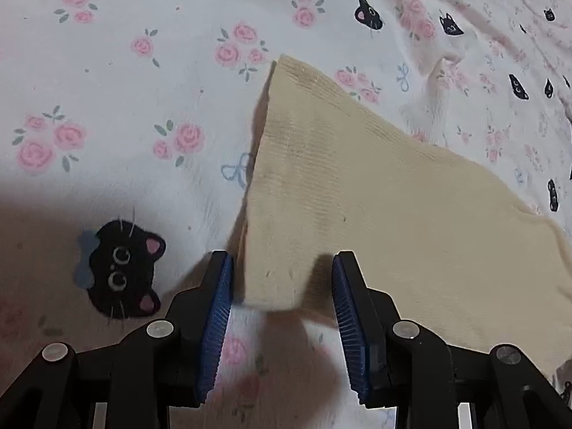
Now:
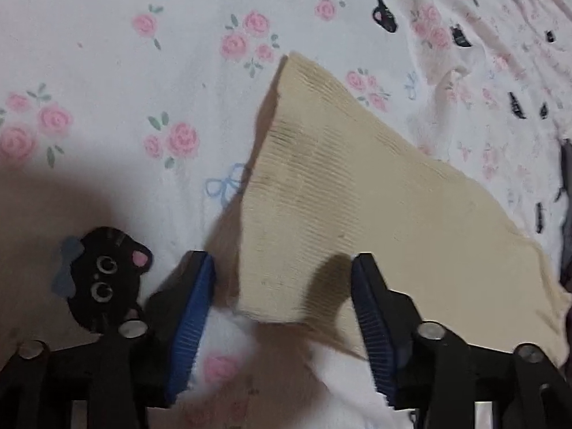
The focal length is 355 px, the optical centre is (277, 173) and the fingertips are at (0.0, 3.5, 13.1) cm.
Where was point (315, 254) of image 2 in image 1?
[315, 237]
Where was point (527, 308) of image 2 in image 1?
[549, 286]
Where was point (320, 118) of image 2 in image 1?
[312, 115]
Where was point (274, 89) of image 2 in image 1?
[266, 91]
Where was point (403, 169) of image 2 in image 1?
[399, 158]
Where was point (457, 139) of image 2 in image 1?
[455, 124]
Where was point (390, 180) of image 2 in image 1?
[384, 167]
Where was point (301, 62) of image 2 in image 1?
[291, 64]
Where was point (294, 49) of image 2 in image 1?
[283, 52]
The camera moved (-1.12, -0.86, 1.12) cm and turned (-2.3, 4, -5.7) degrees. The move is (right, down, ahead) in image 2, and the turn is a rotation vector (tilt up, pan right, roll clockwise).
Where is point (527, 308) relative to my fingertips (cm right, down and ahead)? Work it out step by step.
In image 1: (549, 286)
Lens distortion: too large to triangulate
Depth by eye ≈ 24.5 cm
Right of the camera ≈ 22.6 cm
Down from the camera ≈ 12.2 cm
From the fingertips = (right, down, depth) − fingertips = (22.6, 12.2, 24.5) − (0.0, 3.5, 13.1) = (22.6, 8.7, 11.4) cm
Is that point where the fingertips would close? no
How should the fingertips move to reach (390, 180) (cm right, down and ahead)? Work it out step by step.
In image 1: (384, 167)
Lens distortion: small
With the camera's turn undone = (384, 167) rotated by (2.3, -4, 5.7) degrees = (358, 162)
Parallax in x = 358 − 390 = -32 px
Pixels from centre = 358 − 277 = 81 px
Depth = (focal length × move right − pixels from centre × move ahead) ÷ parallax = (355 × (-1.12) − 81 × 1.12) ÷ (-32) = (-397.6 − 90.72) ÷ (-32) = -488.32 ÷ (-32) = 15.3 cm
Right of the camera = (x − centre x) × depth ÷ focal length = (390 − 277) × 15.3 ÷ 355 = 4.9 cm
Down from the camera = (y − centre y) × depth ÷ focal length = (180 − 173) × 15.3 ÷ 355 = 0.3 cm
From the fingertips = (right, down, depth) − fingertips = (4.9, 0.3, 15.3) − (0.0, 3.5, 13.1) = (4.9, -3.2, 2.2) cm
Is that point where the fingertips would close? no
